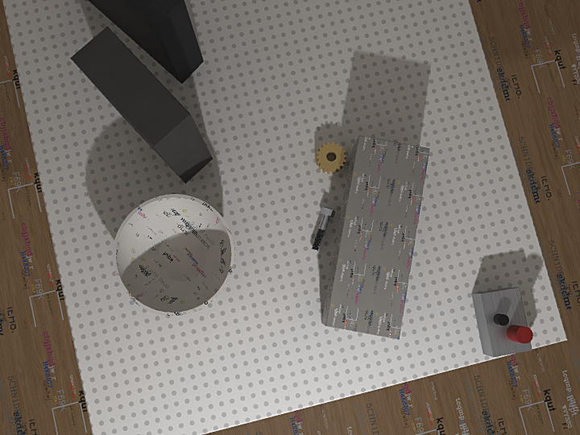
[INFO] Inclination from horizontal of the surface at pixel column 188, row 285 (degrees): 39
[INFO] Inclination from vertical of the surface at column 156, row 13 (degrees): 90
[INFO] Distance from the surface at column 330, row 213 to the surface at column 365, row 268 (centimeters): 9.6
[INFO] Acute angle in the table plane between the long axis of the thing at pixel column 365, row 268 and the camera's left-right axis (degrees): 80
